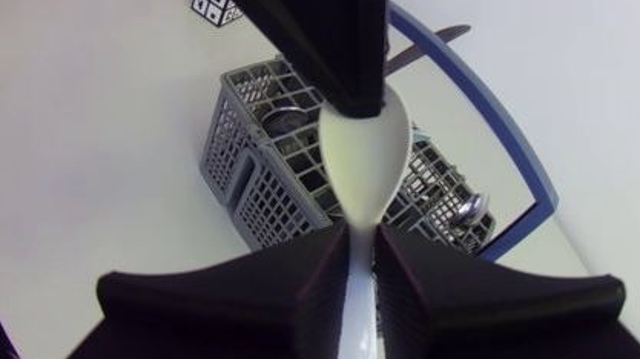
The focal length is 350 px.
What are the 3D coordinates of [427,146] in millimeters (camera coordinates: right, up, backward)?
(94, 28, -295)

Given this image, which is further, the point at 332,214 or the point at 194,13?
the point at 194,13

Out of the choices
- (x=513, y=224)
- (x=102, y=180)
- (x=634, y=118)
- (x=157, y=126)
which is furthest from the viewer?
(x=634, y=118)

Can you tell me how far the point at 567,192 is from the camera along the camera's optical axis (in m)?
0.558

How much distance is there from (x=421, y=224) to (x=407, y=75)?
0.433 meters

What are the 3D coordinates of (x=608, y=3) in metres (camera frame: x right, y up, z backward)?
(0.499, 0.297, -0.394)

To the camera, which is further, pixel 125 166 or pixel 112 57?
pixel 112 57

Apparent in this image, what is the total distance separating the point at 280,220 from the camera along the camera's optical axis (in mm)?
247

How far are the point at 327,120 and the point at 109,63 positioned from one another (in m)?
0.361

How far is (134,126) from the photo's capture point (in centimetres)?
31.4

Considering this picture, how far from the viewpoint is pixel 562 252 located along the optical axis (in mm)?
522

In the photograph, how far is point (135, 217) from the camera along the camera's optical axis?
0.892 ft

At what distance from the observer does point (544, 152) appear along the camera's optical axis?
0.579 metres

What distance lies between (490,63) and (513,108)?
0.104 m

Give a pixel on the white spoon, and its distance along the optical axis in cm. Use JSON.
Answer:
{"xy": [362, 155], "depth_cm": 9.5}

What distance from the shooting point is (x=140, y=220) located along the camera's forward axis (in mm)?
273

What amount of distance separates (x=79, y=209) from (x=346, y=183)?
0.264 meters

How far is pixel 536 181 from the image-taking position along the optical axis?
0.176m
